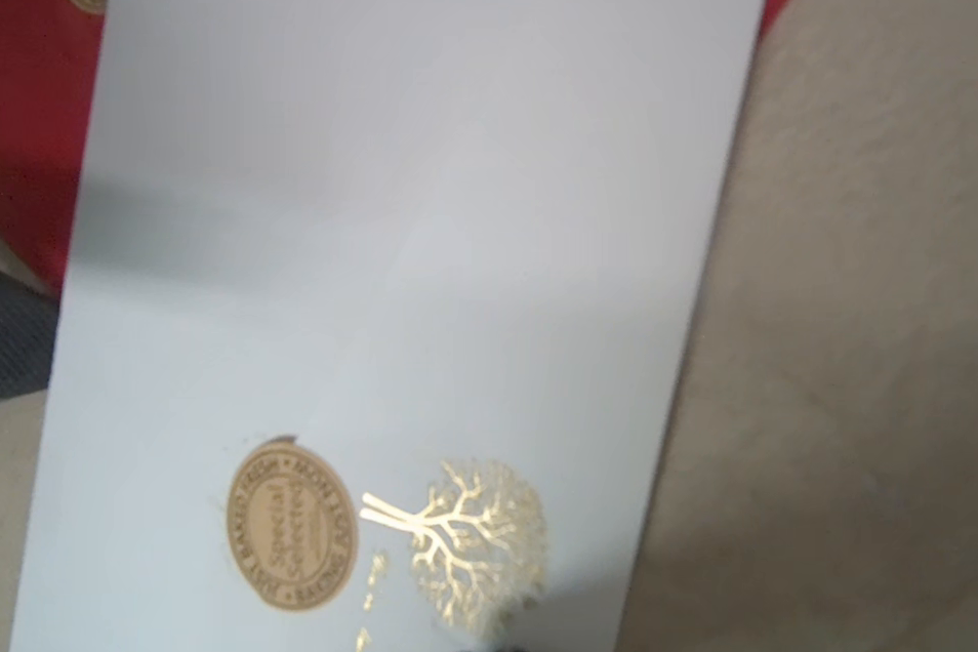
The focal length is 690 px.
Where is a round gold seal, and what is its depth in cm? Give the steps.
Position in the image: (291, 524)
Edge pixels: (253, 451), (328, 601)
Apparent size = √((328 - 253)² + (601 - 451)²) = 168 px
Real size ≈ 2.6 cm
Distance = focal length × real size / apparent size = 690 × 2.6 / 168 = 10.7 cm
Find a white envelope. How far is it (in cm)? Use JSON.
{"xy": [419, 134], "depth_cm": 10.3}
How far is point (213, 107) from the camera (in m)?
0.118
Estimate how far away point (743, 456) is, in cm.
8.8
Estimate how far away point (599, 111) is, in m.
0.094
